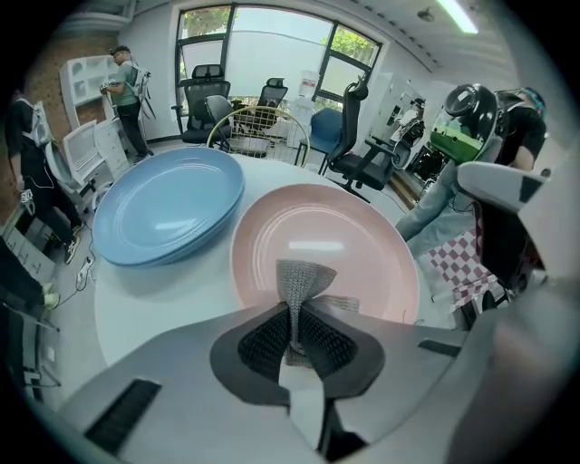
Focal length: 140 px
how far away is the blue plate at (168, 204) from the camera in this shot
About 17.1 centimeters

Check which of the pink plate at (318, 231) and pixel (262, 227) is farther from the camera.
The pink plate at (318, 231)

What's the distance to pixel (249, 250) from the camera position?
About 16.0 centimeters

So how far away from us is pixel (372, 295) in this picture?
About 15.9 centimeters

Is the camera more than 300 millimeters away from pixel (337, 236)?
No

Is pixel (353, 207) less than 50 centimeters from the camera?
Yes

